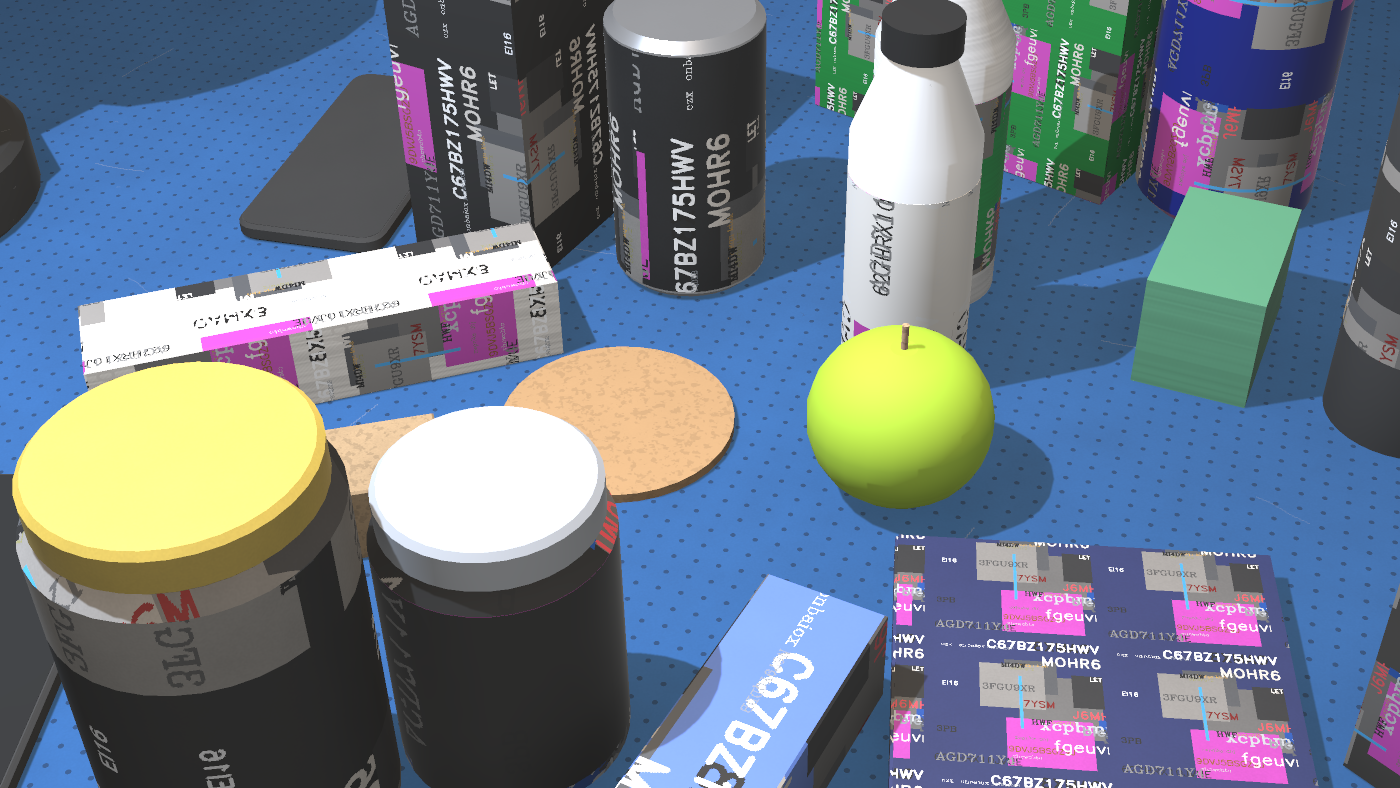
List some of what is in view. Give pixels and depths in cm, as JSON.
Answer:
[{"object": "bottle", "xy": [913, 179], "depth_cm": 65.3}, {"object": "jar", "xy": [501, 600], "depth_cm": 50.4}]

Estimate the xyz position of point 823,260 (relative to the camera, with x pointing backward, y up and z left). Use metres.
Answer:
(-0.799, 0.059, -0.055)

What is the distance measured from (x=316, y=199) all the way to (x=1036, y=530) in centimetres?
37.2

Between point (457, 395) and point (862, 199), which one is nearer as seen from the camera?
point (862, 199)

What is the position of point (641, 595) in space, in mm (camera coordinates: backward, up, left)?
(-637, -71, 21)

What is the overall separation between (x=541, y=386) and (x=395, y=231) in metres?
0.143

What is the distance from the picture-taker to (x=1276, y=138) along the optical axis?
77.3cm

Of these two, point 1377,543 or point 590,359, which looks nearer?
point 1377,543

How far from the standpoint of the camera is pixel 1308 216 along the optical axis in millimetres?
819

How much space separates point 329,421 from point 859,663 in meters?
0.262

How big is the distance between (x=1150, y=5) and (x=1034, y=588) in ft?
0.986

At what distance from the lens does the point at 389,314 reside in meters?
0.710

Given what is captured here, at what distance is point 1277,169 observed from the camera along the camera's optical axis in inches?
30.86

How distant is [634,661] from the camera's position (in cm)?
61.2

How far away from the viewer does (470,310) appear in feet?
2.363

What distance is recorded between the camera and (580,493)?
1.683ft

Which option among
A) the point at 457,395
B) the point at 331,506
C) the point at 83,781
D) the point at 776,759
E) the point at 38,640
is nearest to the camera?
the point at 331,506

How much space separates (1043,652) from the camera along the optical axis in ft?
1.958
